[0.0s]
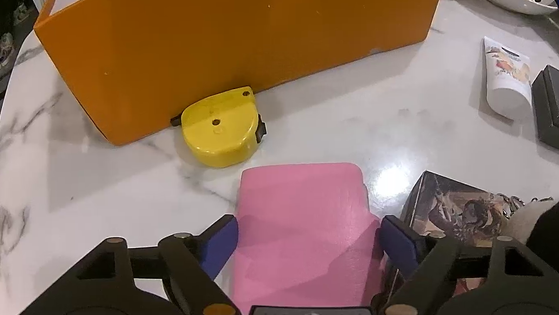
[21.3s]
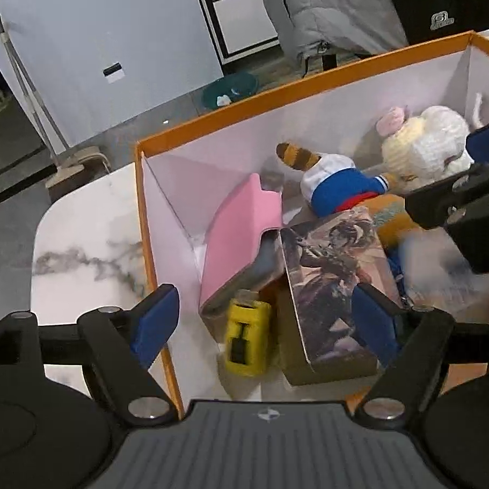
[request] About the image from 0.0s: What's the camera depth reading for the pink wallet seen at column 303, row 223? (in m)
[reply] ~0.147m
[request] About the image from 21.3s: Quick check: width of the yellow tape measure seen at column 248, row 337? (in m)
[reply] ~0.029m
